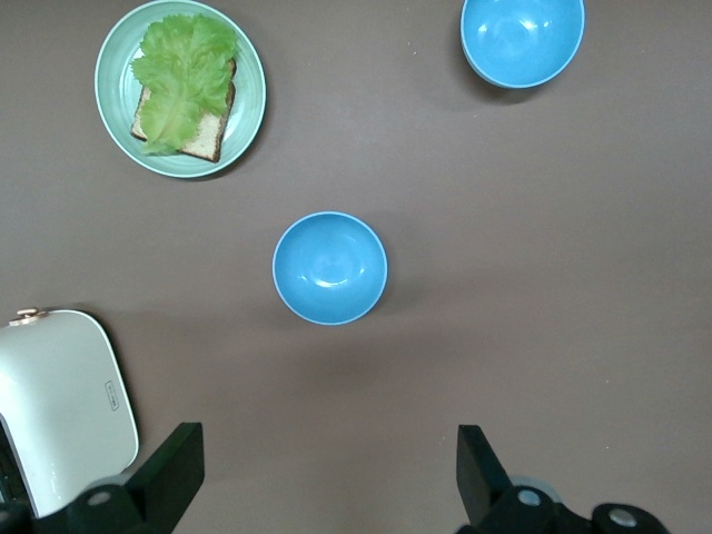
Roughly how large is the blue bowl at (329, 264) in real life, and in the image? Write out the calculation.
Actual span ≈ 13.7 cm
Edge pixels: (329, 211), (329, 324)
Span in the image = 324 − 211 = 113 px
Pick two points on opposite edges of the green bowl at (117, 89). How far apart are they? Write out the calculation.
Actual span ≈ 20.5 cm
Edge pixels: (95, 89), (265, 89)
Span in the image = 265 − 95 = 170 px
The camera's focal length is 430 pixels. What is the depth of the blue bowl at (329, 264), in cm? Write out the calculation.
Distance from the camera = focal length × actual span ÷ span in the image = 430 × 13.7 ÷ 113 = 52.1 cm
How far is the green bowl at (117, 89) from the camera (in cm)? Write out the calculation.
Distance from the camera = focal length × actual span ÷ span in the image = 430 × 20.5 ÷ 170 = 51.9 cm
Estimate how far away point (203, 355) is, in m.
0.583
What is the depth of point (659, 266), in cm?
56.0
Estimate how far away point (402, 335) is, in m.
0.577
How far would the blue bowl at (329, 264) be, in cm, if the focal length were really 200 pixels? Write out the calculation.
Distance from the camera = focal length × actual span ÷ span in the image = 200 × 13.7 ÷ 113 = 24.2 cm
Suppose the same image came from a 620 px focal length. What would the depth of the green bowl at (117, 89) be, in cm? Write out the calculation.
Distance from the camera = focal length × actual span ÷ span in the image = 620 × 20.5 ÷ 170 = 74.8 cm
